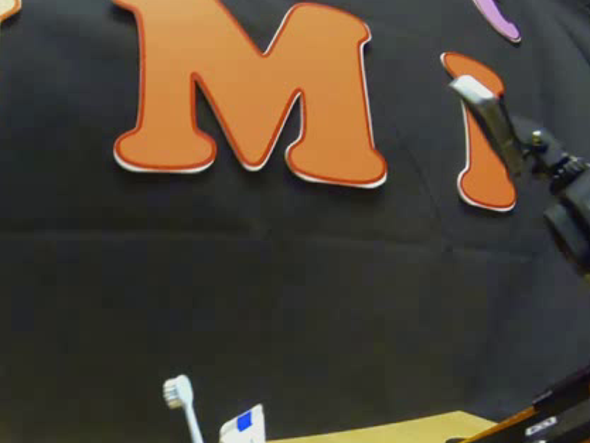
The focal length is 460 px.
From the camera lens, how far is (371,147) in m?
0.656

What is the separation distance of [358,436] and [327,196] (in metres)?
0.401

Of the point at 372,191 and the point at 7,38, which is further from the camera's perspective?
the point at 372,191

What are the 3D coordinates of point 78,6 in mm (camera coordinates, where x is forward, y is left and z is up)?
(486, 225, 332)

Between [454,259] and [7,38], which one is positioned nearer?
[7,38]

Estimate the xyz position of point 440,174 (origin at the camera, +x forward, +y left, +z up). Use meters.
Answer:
(0.714, -0.245, 0.096)

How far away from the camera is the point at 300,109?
1.996ft

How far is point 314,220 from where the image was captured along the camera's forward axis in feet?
2.005

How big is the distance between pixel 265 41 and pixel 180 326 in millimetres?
450

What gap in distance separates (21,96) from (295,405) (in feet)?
1.908

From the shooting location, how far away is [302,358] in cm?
60.2

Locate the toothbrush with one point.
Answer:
[183, 411]

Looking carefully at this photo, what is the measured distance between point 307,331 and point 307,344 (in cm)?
2.0

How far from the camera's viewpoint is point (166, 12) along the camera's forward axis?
0.533m

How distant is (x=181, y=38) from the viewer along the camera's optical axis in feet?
1.770

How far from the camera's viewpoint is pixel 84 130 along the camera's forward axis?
0.481 metres

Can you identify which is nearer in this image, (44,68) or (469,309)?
(44,68)

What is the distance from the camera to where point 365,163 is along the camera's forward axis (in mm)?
650
